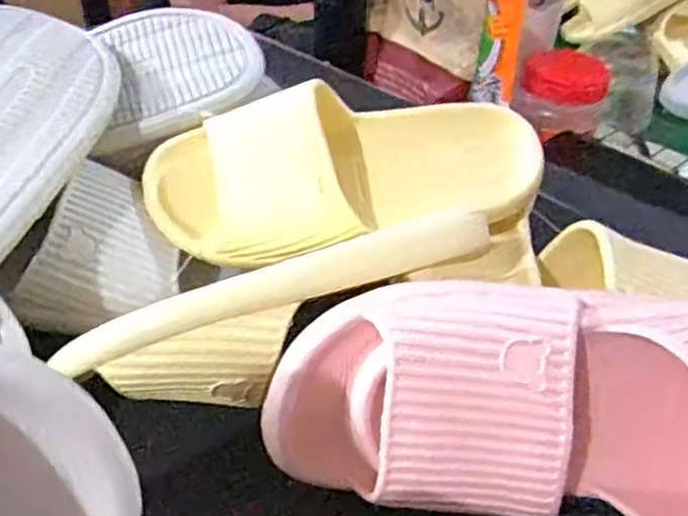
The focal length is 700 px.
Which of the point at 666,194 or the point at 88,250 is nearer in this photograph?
the point at 88,250

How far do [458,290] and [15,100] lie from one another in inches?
11.38

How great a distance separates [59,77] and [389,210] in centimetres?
23.4

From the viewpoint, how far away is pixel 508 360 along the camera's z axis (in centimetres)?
31.8

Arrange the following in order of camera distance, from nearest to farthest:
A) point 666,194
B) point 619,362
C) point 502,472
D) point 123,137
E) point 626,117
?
point 502,472, point 619,362, point 123,137, point 666,194, point 626,117

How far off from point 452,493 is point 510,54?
513 millimetres

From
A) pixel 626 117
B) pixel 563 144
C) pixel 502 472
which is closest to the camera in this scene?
pixel 502 472

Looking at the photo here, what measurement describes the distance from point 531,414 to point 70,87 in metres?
0.334

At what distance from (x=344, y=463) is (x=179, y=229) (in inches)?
7.48

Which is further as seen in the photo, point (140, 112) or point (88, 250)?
point (140, 112)

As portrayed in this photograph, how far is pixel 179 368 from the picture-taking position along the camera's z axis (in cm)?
33.5

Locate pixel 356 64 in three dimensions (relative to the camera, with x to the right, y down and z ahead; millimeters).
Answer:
(12, -247, 908)

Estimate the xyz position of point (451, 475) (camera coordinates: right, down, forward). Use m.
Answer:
(0.048, 0.099, 0.320)

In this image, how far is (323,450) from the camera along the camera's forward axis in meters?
0.343

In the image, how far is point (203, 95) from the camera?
0.476 m

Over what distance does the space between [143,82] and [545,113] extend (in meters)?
0.470

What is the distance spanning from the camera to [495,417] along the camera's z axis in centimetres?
31.7

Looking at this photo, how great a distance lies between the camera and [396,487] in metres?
0.323

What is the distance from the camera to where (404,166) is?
47.9cm

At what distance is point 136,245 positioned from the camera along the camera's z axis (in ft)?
1.424

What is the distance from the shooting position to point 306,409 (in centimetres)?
33.3

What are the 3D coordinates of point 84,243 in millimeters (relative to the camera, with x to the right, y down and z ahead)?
(-162, -9, 418)

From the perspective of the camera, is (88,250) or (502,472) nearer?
(502,472)
